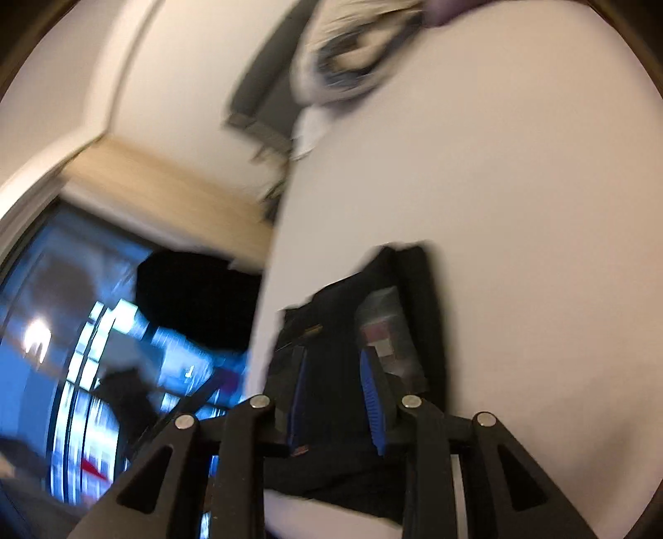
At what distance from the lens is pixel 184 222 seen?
63.35 inches

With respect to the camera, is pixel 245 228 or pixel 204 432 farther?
pixel 245 228

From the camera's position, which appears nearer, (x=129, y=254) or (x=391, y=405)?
(x=391, y=405)

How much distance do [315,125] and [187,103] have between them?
117.3 centimetres

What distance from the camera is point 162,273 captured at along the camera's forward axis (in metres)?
1.14

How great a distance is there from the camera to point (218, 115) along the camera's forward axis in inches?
58.40

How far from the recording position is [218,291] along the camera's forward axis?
1283mm

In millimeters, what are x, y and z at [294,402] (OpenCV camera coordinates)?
(-14, 41, 81)

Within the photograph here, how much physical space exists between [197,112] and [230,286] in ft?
4.70

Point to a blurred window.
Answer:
(62,331)

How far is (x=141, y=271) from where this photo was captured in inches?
42.88

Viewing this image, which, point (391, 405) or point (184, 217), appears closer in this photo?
point (391, 405)

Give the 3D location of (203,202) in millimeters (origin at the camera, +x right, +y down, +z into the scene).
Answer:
(-1043, -659, 1764)

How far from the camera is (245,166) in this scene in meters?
1.86

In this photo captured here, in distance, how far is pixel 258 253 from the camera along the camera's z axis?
6.221ft

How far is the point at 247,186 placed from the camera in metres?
2.01

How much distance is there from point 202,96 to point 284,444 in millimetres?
2177

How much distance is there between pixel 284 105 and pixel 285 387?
1914 mm
